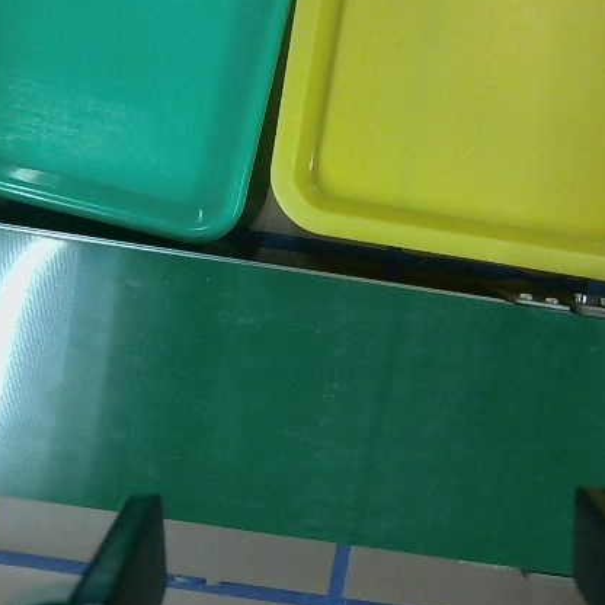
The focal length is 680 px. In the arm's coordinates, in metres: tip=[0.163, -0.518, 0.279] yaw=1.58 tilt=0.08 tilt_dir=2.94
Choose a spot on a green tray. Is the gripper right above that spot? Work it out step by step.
Green tray: at (70, 63)
Spot straight below the gripper: (331, 356)
Gap right in the picture: about -0.157 m
Gap up in the picture: about 0.178 m
Picture right, in the arm's axes = (cos(yaw), sin(yaw)) = (cos(1.58), sin(1.58)) = (-0.009, 1.000)
Picture up, in the arm's axes = (-sin(yaw), cos(yaw)) = (-1.000, -0.009)
Move = gap right * picture right + gap up * picture up = -0.157 * (-0.009, 1.000) + 0.178 * (-1.000, -0.009) = (-0.177, -0.159) m
Target = tip + move = (0.163, -0.518) + (-0.177, -0.159) = (-0.014, -0.677) m
Length of the move = sqrt((-0.177)^2 + (-0.159)^2) = 0.238 m
Lined up (within 0.02 m)? 0.238 >= 0.02, so no
